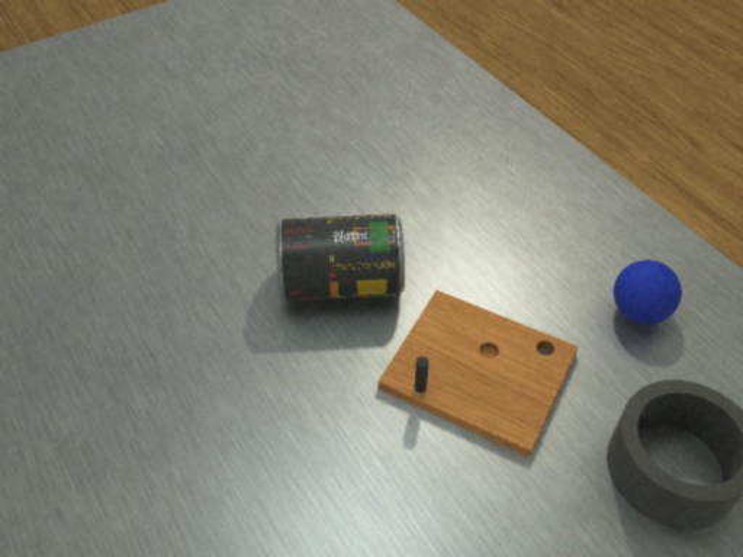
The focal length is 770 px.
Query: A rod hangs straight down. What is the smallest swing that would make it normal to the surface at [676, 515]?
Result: 90 deg
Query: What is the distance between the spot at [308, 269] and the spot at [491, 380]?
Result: 18 cm
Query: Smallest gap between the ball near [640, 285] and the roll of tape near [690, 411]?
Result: 8 cm
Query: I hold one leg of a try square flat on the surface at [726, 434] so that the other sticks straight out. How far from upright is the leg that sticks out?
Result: 90 deg
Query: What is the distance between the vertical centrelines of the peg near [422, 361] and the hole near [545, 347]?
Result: 12 cm
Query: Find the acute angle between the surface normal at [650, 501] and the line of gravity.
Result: 90 deg
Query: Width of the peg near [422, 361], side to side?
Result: 1 cm
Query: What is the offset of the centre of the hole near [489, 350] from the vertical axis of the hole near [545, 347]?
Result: 5 cm
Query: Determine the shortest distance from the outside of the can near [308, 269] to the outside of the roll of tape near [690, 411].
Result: 21 cm
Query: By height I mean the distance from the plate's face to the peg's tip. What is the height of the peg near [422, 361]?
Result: 4 cm
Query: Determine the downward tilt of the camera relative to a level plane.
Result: 49 deg
